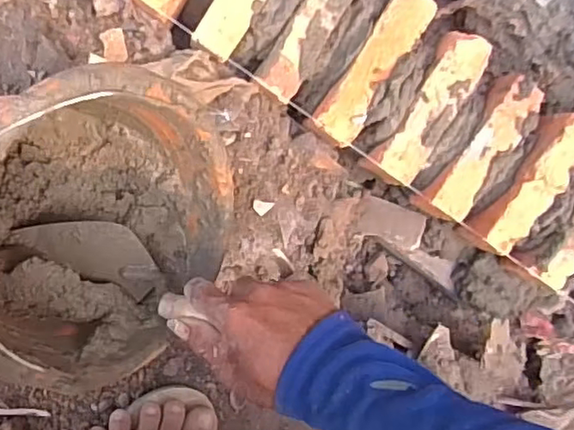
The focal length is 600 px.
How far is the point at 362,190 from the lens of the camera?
30.28 inches

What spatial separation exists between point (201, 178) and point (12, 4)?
26.6 cm

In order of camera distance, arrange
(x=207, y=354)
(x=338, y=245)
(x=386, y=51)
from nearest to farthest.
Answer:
(x=207, y=354) < (x=386, y=51) < (x=338, y=245)

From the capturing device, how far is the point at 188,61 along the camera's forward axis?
24.04 inches

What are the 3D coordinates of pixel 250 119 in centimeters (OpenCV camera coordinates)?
(-4.3, -9.9, 64.6)

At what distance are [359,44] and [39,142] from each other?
33.2 centimetres

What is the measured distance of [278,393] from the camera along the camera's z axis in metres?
0.394

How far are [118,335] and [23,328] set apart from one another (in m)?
0.082

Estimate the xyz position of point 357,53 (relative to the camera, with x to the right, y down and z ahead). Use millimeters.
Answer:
(66, -160, 639)

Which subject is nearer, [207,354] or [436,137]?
[207,354]

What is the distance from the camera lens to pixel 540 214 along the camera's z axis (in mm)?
700

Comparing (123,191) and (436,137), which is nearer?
(123,191)

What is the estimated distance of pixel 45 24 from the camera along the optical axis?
0.590 m

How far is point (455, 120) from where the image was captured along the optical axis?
2.194ft

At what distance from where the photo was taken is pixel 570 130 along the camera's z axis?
69.0 cm

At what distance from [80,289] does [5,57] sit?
0.253 meters

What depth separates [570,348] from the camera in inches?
40.60

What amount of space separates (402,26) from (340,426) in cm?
42.3

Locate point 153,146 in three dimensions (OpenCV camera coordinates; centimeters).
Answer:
(-11.9, -5.9, 51.8)

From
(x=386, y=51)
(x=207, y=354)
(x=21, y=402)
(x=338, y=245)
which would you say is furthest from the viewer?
(x=338, y=245)

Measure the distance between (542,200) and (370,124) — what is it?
0.207 meters

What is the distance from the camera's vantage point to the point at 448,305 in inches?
37.06
